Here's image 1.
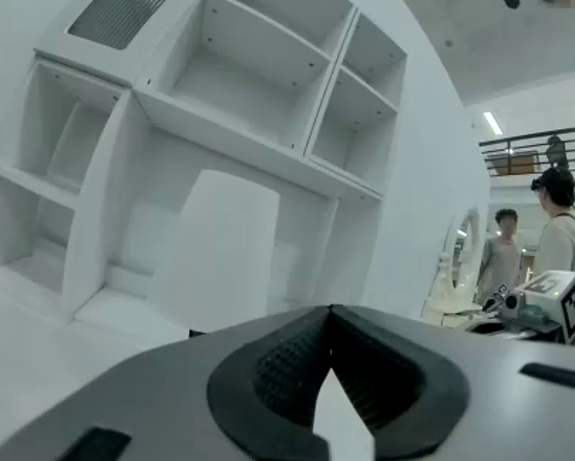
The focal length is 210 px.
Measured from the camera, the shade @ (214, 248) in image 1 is 24.3 cm away.
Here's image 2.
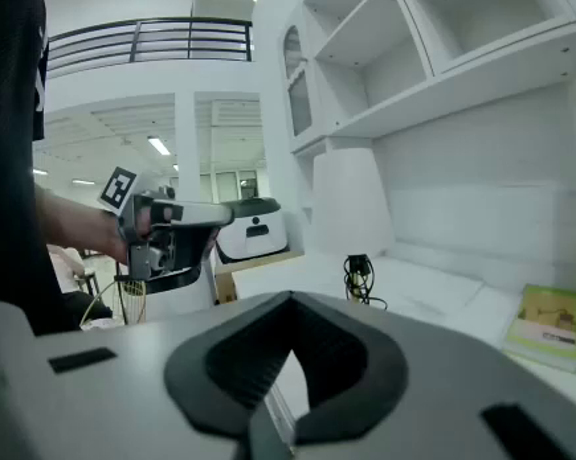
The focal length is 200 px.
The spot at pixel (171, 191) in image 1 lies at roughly 64.4 cm from the camera.
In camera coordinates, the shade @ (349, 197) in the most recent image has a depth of 30.5 cm.
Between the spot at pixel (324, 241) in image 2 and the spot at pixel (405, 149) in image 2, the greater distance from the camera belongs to the spot at pixel (405, 149) in image 2.
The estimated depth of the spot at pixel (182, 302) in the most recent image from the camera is 119.2 cm.
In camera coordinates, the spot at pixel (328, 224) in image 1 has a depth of 84.0 cm.
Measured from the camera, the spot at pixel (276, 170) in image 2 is 192.4 cm away.
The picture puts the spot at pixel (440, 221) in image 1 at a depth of 111.4 cm.
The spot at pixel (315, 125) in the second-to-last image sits 50.8 cm from the camera.
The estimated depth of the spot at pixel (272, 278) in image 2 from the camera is 78.1 cm.
